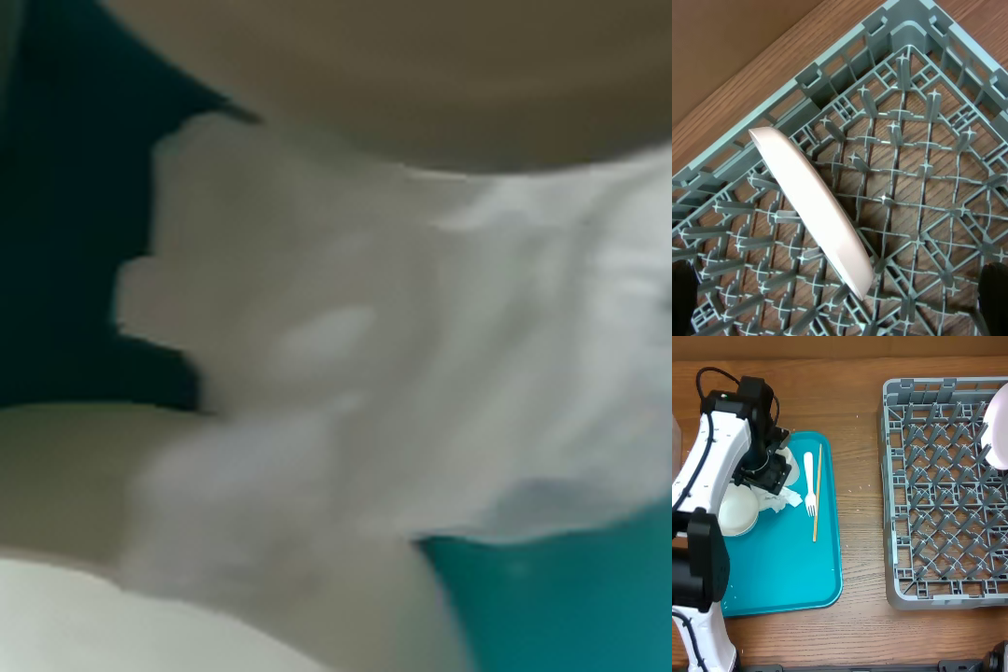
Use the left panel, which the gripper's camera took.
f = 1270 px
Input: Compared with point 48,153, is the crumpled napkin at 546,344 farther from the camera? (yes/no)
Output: No.
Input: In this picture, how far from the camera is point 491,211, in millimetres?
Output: Approx. 130 mm.
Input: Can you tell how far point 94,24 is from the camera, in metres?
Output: Approx. 0.154 m.
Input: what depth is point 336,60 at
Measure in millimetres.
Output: Approx. 68 mm.
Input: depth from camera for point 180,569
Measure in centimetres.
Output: Approx. 12.4 cm.
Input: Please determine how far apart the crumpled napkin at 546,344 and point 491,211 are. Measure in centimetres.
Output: Approx. 1.5 cm.
